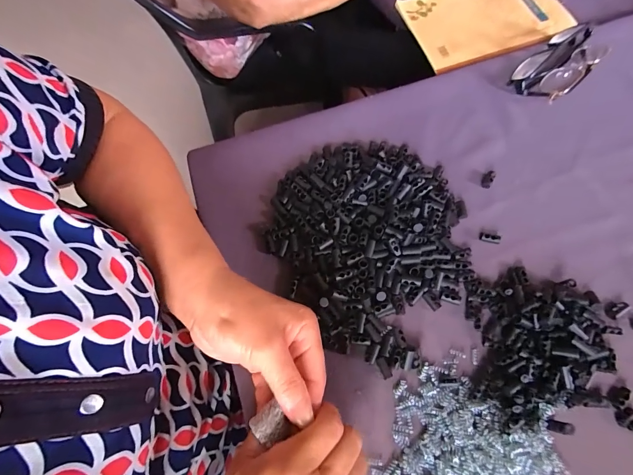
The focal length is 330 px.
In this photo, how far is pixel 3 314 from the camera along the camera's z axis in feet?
0.533

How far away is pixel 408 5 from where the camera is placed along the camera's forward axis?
0.480 meters

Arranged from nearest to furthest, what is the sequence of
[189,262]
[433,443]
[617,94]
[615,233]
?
[189,262]
[433,443]
[615,233]
[617,94]

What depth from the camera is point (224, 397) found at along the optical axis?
1.065 ft

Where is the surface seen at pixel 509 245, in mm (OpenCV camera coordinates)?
(193, 8, 325)

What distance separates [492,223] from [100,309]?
1.128 feet

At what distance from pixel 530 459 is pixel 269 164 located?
35.7 centimetres

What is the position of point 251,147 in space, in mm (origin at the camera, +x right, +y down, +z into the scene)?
(-75, -104, 377)

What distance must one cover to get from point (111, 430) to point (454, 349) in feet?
0.871

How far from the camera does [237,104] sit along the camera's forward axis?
74.1 cm

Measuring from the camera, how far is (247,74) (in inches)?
26.42

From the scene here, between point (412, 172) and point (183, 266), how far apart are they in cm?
24.7

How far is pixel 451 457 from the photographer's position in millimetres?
257

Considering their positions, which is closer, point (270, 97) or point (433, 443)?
point (433, 443)

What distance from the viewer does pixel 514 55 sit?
16.63 inches

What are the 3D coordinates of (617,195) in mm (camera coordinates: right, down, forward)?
(314, -44, 340)

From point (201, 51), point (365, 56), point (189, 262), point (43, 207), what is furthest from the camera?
point (201, 51)

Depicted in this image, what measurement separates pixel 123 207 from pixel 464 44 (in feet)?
1.546

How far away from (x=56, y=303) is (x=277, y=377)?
0.438ft

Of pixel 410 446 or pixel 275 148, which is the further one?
pixel 275 148

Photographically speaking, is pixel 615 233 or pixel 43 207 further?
pixel 615 233

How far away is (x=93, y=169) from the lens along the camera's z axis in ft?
0.846

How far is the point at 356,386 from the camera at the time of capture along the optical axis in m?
0.288
